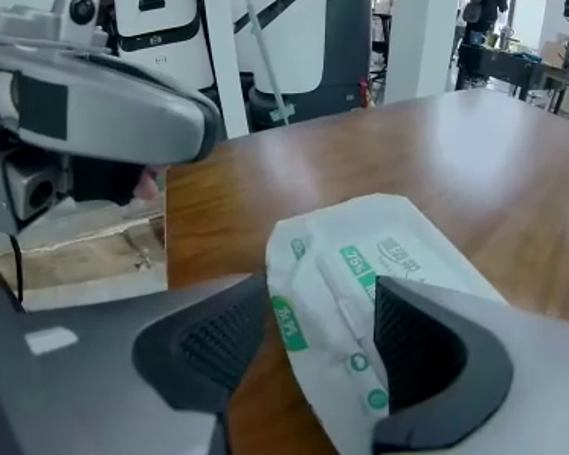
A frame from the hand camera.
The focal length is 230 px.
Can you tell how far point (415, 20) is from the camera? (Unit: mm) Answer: Approximately 601 millimeters
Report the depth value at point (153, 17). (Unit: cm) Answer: Approximately 92.8 centimeters
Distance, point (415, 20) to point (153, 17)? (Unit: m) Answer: Approximately 1.463 meters
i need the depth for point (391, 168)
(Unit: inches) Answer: Approximately 10.9 inches
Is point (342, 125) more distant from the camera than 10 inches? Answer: Yes
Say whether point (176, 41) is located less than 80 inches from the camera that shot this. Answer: Yes
